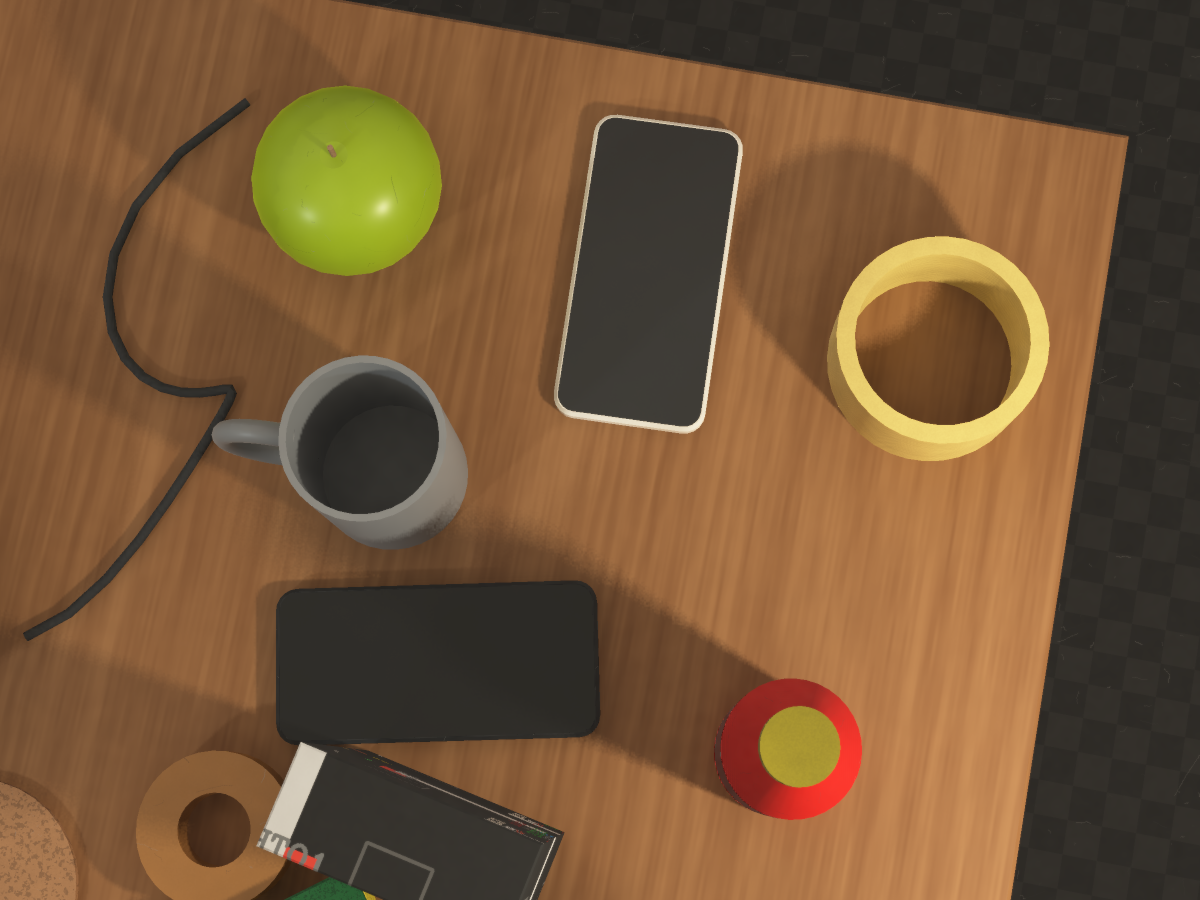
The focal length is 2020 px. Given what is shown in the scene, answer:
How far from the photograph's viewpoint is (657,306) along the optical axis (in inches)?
36.33

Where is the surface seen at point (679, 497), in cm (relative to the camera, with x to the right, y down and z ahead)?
(3.6, 2.2, 91.6)

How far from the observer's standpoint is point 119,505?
922 millimetres

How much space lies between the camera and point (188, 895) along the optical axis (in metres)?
0.87

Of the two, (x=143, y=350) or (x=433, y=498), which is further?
(x=143, y=350)

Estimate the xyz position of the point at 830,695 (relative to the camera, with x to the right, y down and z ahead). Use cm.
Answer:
(9.1, 9.7, 79.6)

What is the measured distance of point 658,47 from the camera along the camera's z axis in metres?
1.77

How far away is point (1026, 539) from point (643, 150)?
0.818 feet

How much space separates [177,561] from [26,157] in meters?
0.21

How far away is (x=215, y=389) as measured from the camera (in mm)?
925

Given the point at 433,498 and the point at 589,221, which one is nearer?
the point at 433,498

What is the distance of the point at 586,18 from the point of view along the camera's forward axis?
5.836 feet

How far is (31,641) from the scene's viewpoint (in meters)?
0.91

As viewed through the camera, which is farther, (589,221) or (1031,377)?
(589,221)

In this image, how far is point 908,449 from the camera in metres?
0.90

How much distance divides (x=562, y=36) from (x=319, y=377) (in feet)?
3.31

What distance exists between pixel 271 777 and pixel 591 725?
14.2 centimetres

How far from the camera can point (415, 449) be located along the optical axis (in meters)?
0.92

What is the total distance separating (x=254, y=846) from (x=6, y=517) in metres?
0.19

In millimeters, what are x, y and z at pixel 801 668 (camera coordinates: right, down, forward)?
(90, 98, 902)

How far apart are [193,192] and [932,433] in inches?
14.17
